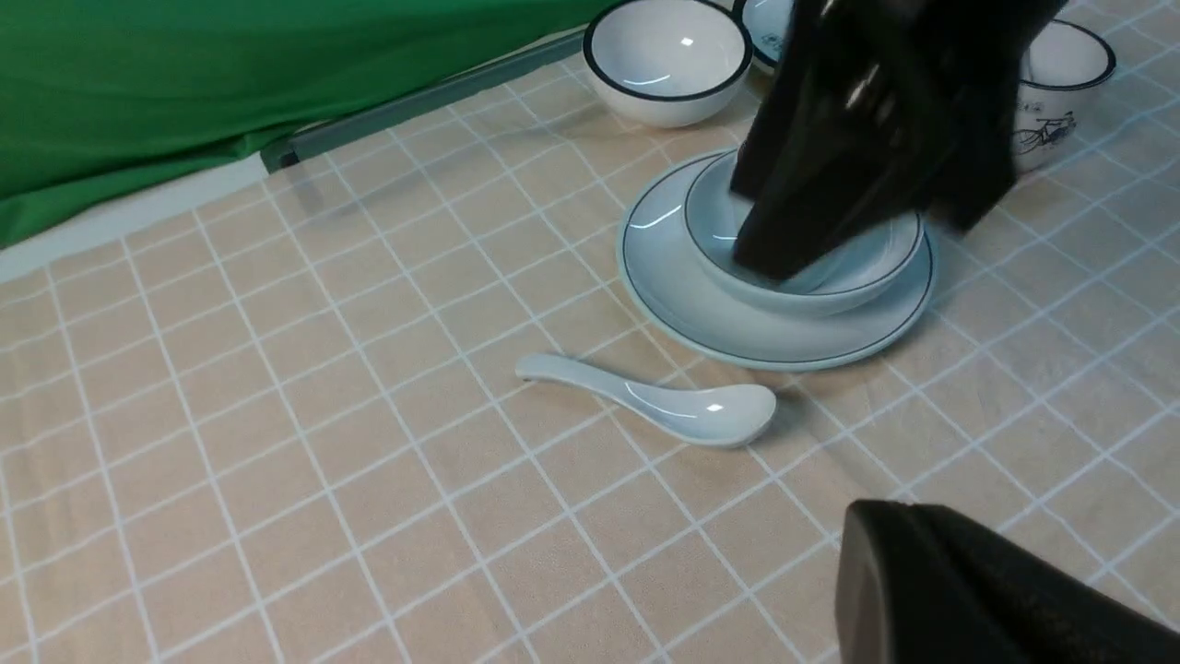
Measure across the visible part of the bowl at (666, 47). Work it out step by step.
Physical size: about 10.6 cm
Edges: (587, 64), (749, 64)
Size in the image = 749 - 587 = 162 px
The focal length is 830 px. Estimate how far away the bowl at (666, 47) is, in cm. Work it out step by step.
Distance from the camera = focal length * physical size / size in the image = 830 * 10.6 / 162 = 54.3 cm
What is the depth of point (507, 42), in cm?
64.8
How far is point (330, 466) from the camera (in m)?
0.430
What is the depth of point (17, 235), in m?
0.542
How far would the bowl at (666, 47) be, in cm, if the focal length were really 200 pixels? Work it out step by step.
Distance from the camera = focal length * physical size / size in the image = 200 * 10.6 / 162 = 13.1 cm
